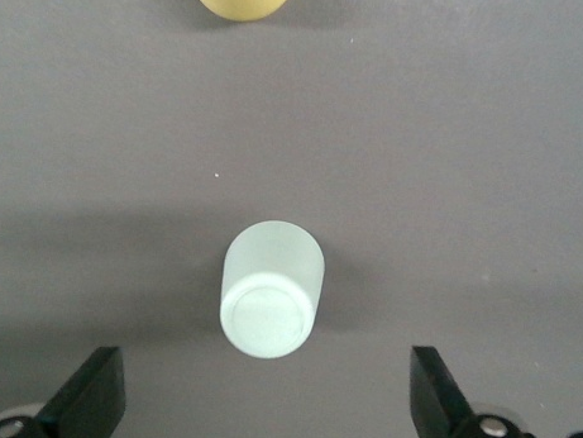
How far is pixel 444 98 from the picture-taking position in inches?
13.50

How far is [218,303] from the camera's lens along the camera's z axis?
0.385 meters

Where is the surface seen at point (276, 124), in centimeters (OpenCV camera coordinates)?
(-1.1, -6.8, 34.9)

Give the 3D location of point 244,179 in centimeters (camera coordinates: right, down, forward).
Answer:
(-3.4, -3.0, 35.9)

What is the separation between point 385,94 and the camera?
0.343m

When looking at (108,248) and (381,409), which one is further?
(381,409)

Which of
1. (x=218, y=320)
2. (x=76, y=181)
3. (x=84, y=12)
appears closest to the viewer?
(x=84, y=12)

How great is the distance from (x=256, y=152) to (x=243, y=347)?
5.44 inches

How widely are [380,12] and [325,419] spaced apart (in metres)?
0.319

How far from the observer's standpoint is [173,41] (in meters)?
0.334

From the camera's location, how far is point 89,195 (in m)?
0.363

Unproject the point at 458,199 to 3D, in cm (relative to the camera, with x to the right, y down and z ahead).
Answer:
(12.3, -1.5, 36.2)

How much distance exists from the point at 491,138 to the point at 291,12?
16.8 centimetres

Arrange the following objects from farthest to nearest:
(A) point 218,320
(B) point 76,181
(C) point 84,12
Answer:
1. (A) point 218,320
2. (B) point 76,181
3. (C) point 84,12

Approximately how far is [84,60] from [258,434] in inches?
12.76

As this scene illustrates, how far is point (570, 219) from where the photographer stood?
1.198 ft

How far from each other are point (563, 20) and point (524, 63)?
0.038m

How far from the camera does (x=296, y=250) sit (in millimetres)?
332

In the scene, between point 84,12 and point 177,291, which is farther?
point 177,291

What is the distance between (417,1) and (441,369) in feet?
0.895

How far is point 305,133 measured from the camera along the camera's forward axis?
1.149 ft

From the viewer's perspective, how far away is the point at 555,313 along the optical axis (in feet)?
1.262

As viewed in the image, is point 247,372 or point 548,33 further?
point 247,372
